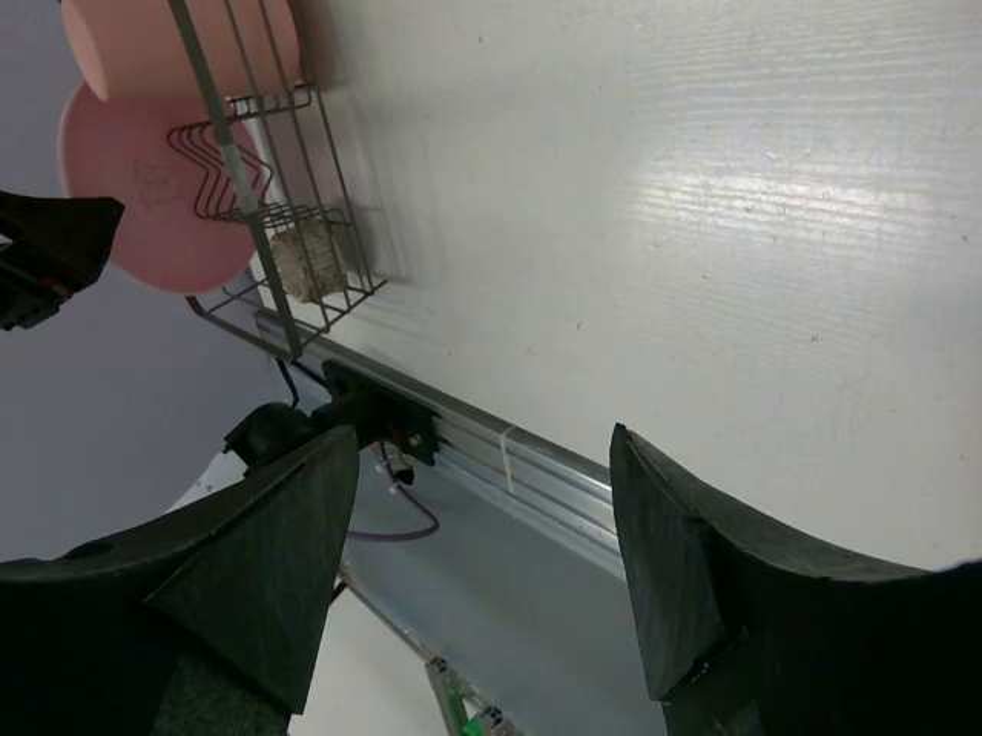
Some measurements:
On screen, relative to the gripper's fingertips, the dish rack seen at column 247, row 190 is higher.
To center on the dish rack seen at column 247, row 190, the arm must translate left.
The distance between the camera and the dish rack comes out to 0.41 metres.
